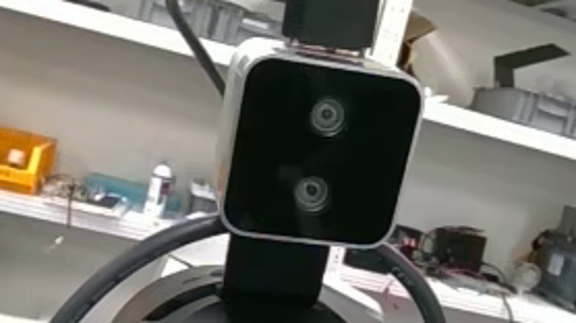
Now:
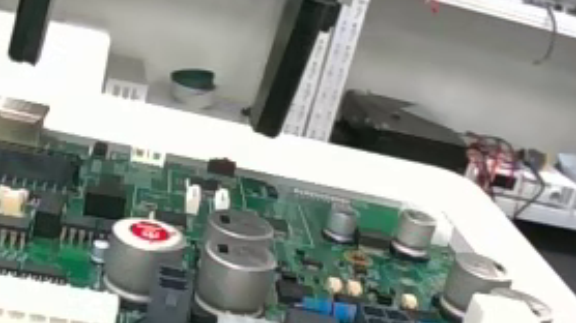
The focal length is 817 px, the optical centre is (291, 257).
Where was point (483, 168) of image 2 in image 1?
out of view
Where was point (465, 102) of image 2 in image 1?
out of view
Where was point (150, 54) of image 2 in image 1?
out of view
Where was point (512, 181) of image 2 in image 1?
out of view
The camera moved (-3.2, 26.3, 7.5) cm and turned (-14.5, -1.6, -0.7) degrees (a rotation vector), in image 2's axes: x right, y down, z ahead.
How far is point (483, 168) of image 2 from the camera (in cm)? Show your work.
In image 1: out of view, so can't triangulate
Estimated depth ≈ 288.6 cm
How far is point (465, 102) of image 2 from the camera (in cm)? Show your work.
In image 1: out of view, so can't triangulate
Estimated depth ≈ 303.1 cm
